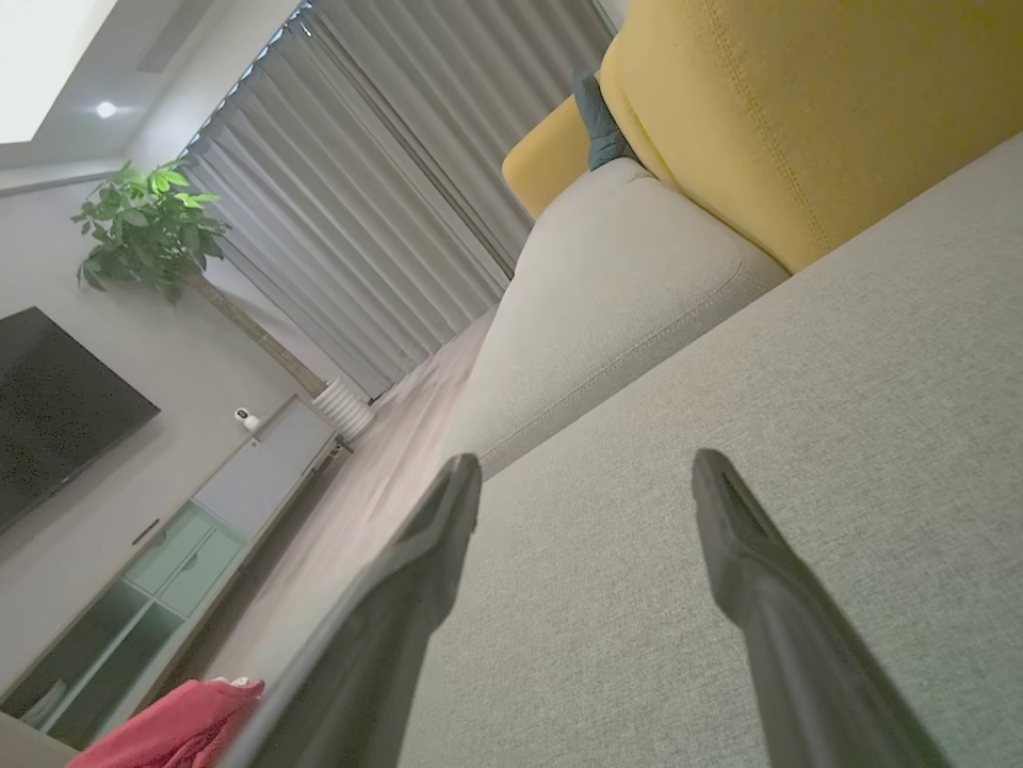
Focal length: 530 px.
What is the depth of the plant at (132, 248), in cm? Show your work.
Actual size: about 81.5 cm
Opposite edges: (92, 287), (194, 188)
Size in pixels = sqrt((194 - 92)^2 + (287 - 188)^2) = 142 px
Distance = focal length * actual size / size in pixels = 530 * 81.5 / 142 = 304.2 cm
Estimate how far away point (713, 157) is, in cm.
65.4
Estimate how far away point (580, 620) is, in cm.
27.7
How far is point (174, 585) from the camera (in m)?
2.042
